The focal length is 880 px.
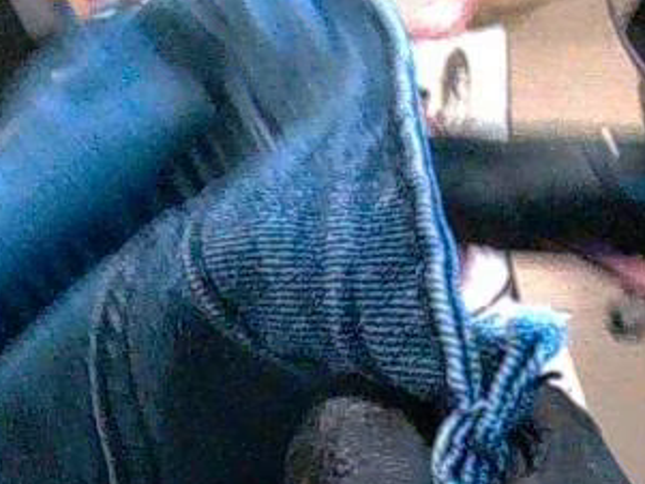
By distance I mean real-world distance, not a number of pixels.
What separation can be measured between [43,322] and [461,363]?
0.292ft

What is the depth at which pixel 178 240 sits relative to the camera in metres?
0.118

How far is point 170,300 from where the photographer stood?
4.53 inches

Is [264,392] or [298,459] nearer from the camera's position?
[298,459]

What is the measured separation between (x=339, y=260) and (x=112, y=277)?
0.053 m

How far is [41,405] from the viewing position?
138 millimetres

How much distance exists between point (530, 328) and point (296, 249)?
30mm

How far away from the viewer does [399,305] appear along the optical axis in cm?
8.4

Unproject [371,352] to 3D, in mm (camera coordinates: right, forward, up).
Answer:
(5, 84, -11)

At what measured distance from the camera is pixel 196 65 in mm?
177

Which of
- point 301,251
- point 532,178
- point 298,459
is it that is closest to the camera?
point 298,459

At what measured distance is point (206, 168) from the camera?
0.558 feet

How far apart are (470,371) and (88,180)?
0.348 feet

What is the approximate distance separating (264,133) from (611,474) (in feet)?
0.343

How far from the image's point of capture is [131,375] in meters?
0.124

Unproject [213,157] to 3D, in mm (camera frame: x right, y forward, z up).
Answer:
(-21, 170, 16)

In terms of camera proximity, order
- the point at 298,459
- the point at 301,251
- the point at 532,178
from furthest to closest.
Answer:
the point at 532,178 → the point at 301,251 → the point at 298,459

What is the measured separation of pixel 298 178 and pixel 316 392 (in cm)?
2.6

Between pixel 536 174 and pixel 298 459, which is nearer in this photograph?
pixel 298 459

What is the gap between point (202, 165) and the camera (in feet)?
0.560

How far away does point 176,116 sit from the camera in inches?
6.77

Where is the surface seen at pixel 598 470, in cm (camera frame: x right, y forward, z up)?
(2.3, 7.1, -1.9)

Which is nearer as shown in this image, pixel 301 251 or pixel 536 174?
pixel 301 251
